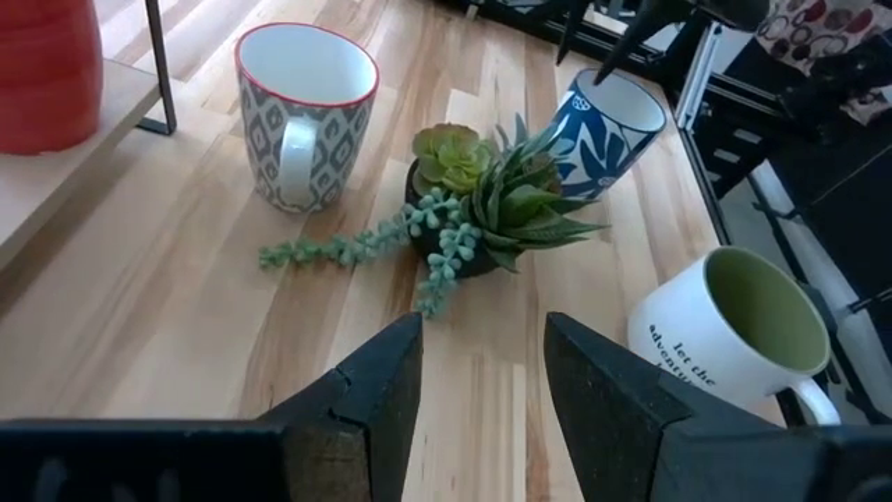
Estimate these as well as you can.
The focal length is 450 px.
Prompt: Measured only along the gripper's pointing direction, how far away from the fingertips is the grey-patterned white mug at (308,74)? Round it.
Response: ~23 cm

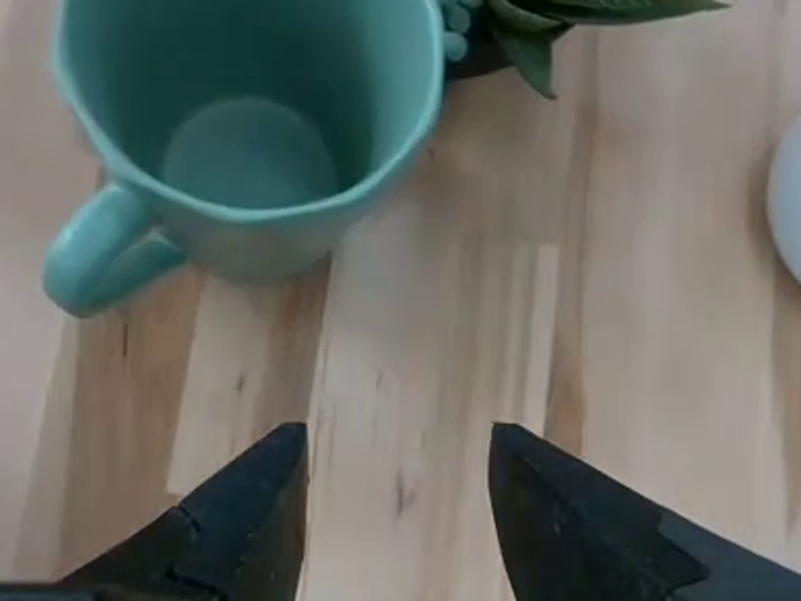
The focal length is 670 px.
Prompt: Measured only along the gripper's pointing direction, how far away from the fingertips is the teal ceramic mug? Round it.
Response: ~15 cm

